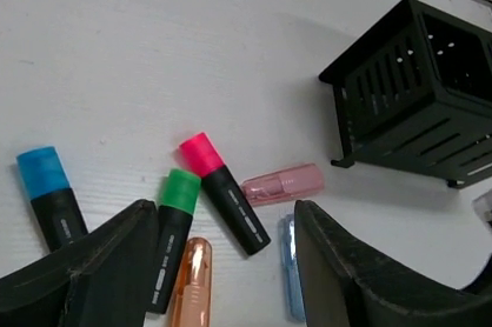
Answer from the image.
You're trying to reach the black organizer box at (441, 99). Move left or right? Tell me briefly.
Looks like right.
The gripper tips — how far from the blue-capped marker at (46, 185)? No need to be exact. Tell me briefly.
19 centimetres from the fingertips.
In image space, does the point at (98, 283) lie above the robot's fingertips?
No.
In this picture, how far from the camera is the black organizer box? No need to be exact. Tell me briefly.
Close to 35 centimetres.
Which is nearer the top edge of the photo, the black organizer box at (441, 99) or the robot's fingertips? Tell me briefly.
The black organizer box at (441, 99) is closer to the top edge than the robot's fingertips.
